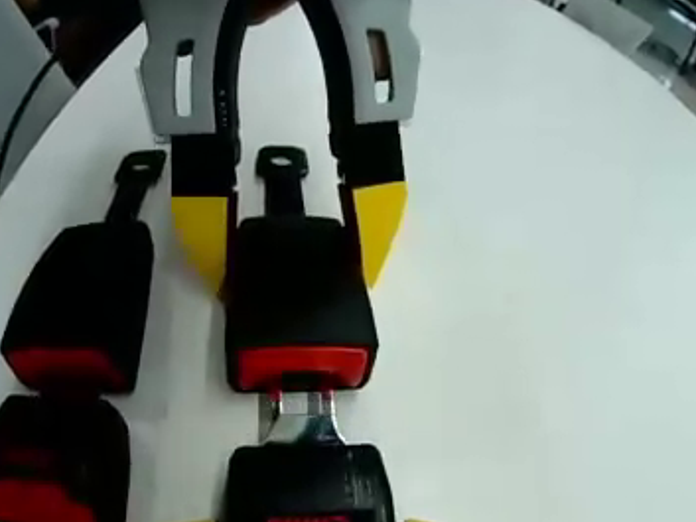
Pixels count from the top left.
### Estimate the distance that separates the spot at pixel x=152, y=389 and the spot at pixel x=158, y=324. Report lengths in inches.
That's roughly 1.2 in.

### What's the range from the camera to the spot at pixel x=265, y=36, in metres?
That's 0.414 m.

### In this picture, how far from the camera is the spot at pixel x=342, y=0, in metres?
Roughly 0.127 m.

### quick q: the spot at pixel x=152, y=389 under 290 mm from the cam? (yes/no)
yes

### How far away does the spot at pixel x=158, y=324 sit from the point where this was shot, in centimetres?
16.3 cm from the camera.

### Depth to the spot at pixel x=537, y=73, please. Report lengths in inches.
19.3 in, roughly.

